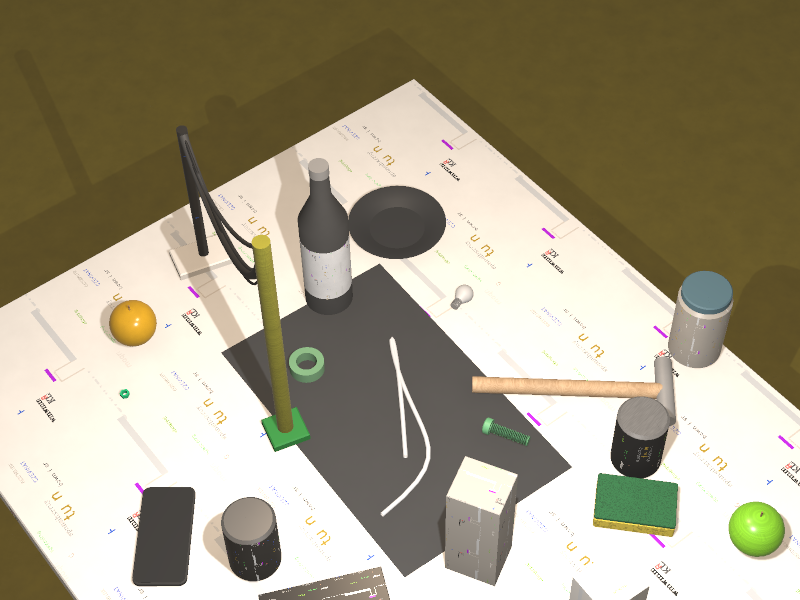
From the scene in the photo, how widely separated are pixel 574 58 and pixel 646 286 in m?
1.827

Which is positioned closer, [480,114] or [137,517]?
[137,517]

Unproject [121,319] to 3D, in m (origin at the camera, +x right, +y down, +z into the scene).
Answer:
(-0.426, 0.030, 2.299)

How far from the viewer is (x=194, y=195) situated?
232.6 cm

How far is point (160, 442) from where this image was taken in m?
2.233

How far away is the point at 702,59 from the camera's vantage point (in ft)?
13.467

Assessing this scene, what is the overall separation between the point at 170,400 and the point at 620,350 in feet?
2.280

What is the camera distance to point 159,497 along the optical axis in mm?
2164

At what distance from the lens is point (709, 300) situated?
2198 mm

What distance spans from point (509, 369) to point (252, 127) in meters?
1.838

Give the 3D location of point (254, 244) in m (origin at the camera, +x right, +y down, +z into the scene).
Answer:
(-0.184, -0.070, 1.900)

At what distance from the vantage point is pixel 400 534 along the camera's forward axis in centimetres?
212.9

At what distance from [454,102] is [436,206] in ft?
5.130

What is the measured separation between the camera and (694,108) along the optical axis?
3986 millimetres

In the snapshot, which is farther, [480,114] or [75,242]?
[480,114]

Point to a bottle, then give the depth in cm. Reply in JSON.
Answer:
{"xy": [324, 245], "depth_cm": 224.7}

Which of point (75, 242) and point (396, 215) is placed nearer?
point (396, 215)

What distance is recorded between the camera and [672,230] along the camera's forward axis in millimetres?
3719
